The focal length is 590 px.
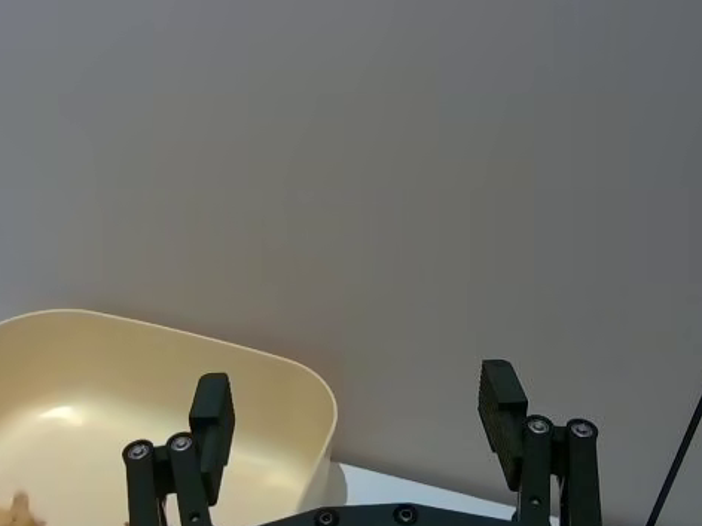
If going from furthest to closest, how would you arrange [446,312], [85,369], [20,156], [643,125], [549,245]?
[85,369]
[20,156]
[446,312]
[549,245]
[643,125]

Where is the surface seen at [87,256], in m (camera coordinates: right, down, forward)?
(-0.176, -0.005, 0.386)

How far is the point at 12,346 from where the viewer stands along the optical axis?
386 millimetres

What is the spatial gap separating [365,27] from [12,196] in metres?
0.26

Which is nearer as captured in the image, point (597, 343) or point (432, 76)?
point (432, 76)

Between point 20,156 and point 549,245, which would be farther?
point 20,156

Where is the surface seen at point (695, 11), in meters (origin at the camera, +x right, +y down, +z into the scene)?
(0.142, -0.104, 0.241)

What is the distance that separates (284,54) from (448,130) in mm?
87

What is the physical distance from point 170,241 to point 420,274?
0.509 feet

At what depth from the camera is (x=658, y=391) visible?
323 mm

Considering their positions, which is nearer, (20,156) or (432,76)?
(432,76)

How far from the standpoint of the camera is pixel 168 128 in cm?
32.0

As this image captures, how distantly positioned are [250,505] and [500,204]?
0.779 feet

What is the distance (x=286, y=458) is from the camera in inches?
15.13

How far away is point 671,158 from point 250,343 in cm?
26.3

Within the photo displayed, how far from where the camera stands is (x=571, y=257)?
0.30 m

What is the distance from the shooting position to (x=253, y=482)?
377 mm

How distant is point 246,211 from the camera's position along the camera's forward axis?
0.34 metres

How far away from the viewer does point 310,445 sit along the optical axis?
371 millimetres

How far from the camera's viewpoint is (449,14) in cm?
25.7

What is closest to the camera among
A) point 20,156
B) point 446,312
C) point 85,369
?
point 446,312

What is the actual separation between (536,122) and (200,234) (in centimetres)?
20.0

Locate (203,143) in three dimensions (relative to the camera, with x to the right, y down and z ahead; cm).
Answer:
(-8.1, -6.6, 31.9)
